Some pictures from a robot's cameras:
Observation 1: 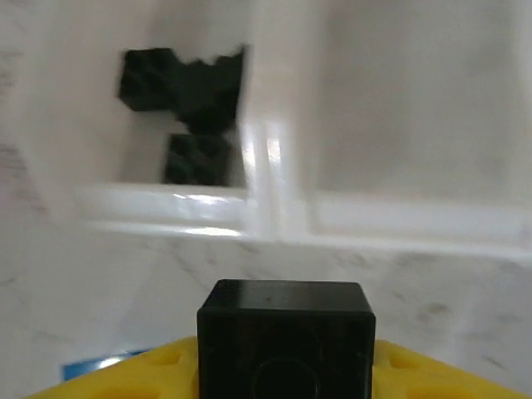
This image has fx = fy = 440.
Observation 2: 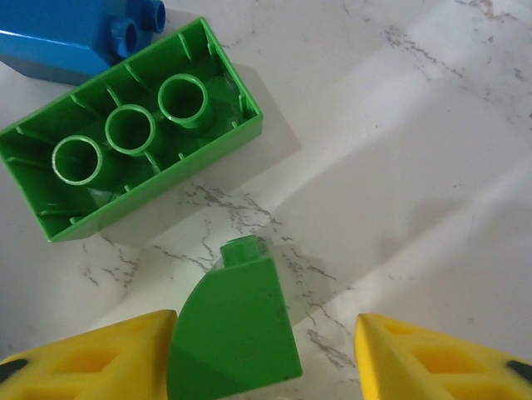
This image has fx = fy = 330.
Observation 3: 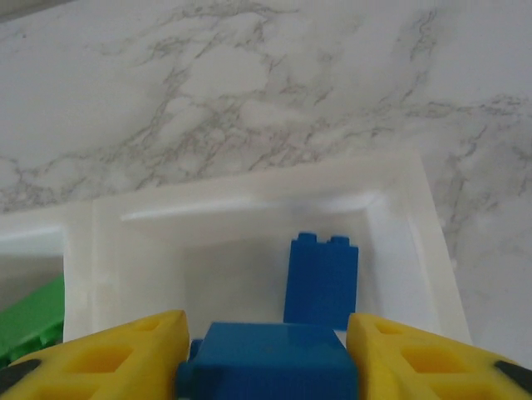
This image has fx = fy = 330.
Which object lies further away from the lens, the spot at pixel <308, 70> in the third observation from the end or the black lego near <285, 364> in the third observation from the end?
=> The spot at pixel <308, 70> in the third observation from the end
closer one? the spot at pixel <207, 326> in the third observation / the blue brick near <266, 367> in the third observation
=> The blue brick near <266, 367> in the third observation
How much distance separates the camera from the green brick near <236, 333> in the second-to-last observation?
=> About 7.4 centimetres
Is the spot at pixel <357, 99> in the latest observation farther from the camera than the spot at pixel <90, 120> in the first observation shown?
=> No
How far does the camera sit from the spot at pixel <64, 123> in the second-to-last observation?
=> About 8.9 centimetres
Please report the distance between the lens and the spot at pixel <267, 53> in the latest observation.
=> About 22.3 centimetres
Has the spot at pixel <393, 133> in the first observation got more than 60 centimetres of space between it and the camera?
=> No
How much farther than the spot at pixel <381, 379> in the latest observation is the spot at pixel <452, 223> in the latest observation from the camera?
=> About 11.9 centimetres
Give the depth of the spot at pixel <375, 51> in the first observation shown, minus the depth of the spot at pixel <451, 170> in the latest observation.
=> 5.9 centimetres
